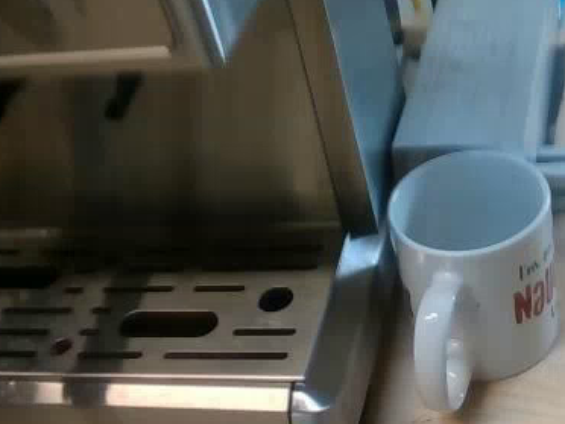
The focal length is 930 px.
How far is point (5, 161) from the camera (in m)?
0.539
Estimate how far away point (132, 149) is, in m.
0.515
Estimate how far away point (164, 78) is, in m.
0.479
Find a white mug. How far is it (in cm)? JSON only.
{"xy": [482, 278], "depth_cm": 44.0}
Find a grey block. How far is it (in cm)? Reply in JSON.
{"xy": [482, 66], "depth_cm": 58.1}
